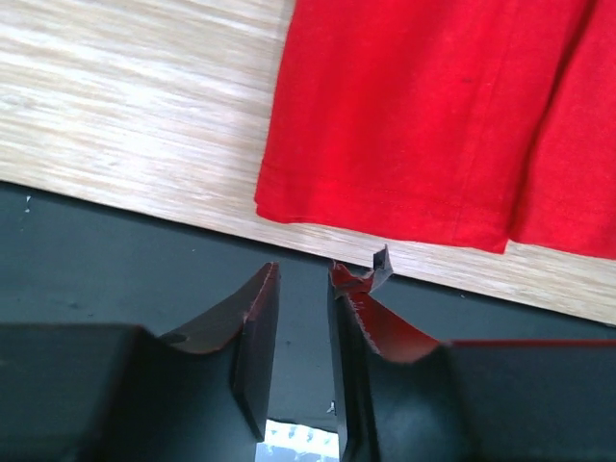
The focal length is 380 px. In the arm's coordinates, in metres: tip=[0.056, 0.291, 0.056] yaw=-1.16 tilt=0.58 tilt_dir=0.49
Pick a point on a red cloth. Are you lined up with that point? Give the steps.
Red cloth: pixel (448, 122)
Where the gripper would land: (308, 238)
Error right in the picture: about 0.065 m
Error up in the picture: about 0.059 m
Picture right, in the arm's axes = (cos(yaw), sin(yaw)) = (cos(-1.16), sin(-1.16)) = (0.399, -0.917)
Picture up, in the arm's axes = (-sin(yaw), cos(yaw)) = (0.917, 0.399)
Move = error right * picture right + error up * picture up = 0.065 * (0.399, -0.917) + 0.059 * (0.917, 0.399) = (0.080, -0.036) m
Target = tip + move = (0.056, 0.291) + (0.080, -0.036) = (0.136, 0.255) m
Distance to move = sqrt(0.080^2 + (-0.036)^2) = 0.088 m
Lined up (within 0.02 m)? 0.088 >= 0.02, so no
